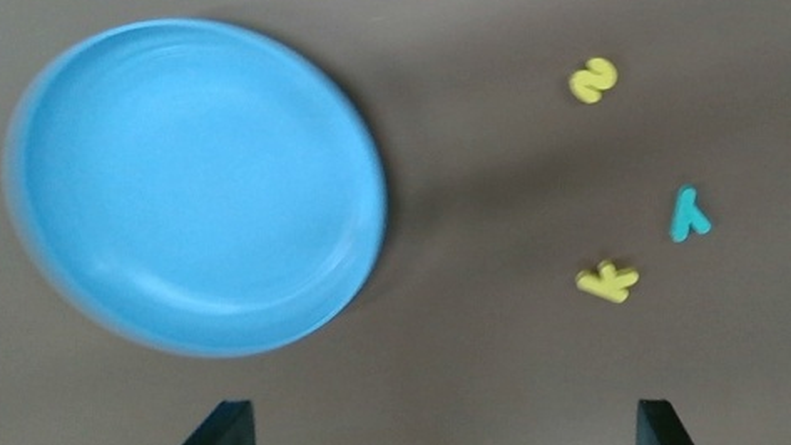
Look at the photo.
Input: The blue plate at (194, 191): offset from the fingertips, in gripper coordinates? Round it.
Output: You'd move 0.16 m to the left, 0.03 m up and 0.21 m forward.
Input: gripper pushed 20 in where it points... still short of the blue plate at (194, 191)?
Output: No.
